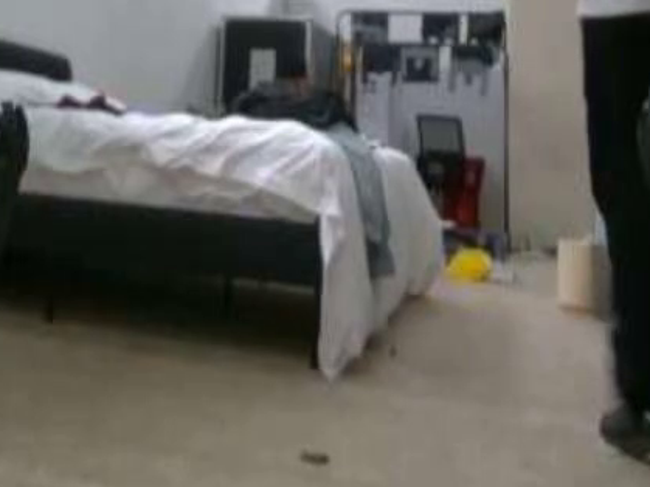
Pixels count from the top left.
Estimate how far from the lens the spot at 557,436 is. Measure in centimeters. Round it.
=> I'd say 191 cm.
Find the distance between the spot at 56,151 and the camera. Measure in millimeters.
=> 2508 mm from the camera.
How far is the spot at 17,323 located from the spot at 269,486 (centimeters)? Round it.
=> Around 137 cm, point to point.
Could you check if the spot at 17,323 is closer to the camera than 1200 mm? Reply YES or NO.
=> NO
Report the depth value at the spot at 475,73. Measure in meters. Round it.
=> The spot at 475,73 sits about 5.53 m away.
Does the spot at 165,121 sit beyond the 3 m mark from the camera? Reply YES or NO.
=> NO
